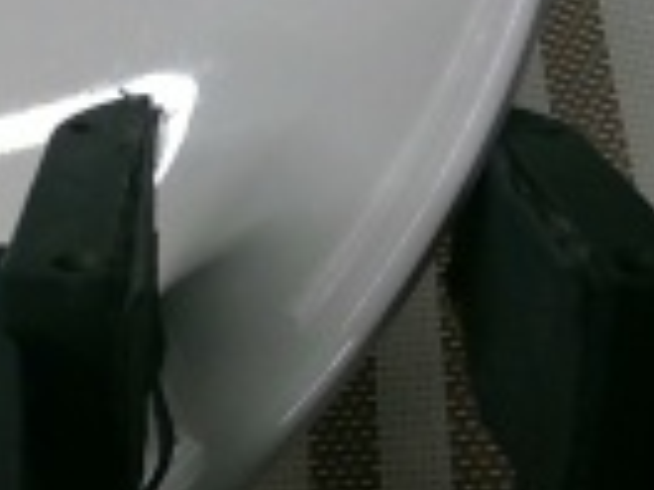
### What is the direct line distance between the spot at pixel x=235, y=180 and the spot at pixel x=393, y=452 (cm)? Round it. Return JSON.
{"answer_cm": 8}

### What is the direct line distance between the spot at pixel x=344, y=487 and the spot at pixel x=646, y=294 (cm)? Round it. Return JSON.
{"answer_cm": 11}

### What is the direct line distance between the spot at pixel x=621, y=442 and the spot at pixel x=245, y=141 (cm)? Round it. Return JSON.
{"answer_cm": 5}

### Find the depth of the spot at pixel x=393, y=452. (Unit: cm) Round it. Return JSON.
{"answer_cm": 17}

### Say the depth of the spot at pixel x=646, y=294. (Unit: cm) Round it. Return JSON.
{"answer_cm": 7}

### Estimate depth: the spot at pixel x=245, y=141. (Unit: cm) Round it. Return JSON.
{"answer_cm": 11}

